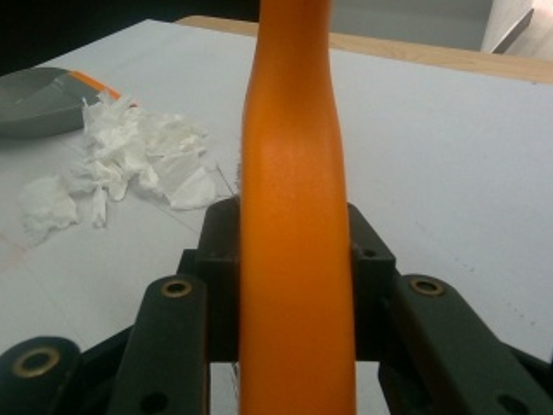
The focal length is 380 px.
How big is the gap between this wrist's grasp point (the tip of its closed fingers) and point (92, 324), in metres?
0.15

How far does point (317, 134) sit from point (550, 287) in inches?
7.37

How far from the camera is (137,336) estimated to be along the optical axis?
2.25 inches

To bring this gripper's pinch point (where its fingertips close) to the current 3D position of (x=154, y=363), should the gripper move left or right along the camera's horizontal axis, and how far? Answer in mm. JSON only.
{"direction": "left", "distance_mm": 16}

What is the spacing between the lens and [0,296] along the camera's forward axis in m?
0.22

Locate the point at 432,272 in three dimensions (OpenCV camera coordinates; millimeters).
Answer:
(85, 36, 214)

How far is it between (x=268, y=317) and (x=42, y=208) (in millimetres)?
256

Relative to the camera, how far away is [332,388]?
0.07 m

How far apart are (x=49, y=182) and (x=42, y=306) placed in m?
0.10

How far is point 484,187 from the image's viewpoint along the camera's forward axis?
0.851 ft

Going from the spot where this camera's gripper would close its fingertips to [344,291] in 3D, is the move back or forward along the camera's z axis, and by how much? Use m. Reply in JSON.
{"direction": "back", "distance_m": 0.040}

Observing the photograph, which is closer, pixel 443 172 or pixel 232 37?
pixel 443 172

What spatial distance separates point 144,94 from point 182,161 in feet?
0.58

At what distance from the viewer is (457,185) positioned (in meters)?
0.26

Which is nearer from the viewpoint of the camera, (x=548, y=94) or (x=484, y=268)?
(x=484, y=268)

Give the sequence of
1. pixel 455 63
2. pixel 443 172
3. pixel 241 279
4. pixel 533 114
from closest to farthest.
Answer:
pixel 241 279, pixel 443 172, pixel 533 114, pixel 455 63

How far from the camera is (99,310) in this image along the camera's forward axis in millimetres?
209

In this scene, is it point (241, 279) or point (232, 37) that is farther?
point (232, 37)

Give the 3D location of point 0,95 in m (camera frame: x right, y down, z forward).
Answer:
(-0.347, -0.141, 0.442)

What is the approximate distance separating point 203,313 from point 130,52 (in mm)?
558

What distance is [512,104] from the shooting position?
0.33m

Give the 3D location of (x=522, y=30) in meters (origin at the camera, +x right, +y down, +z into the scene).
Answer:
(1.220, -0.883, 1.969)

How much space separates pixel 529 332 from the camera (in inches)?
7.30

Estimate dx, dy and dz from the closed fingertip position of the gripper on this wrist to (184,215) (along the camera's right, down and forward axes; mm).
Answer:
(-65, -1, 151)

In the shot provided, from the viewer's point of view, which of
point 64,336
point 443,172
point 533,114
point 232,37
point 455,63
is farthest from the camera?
point 232,37

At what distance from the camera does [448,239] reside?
0.23 m

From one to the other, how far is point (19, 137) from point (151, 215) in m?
0.22
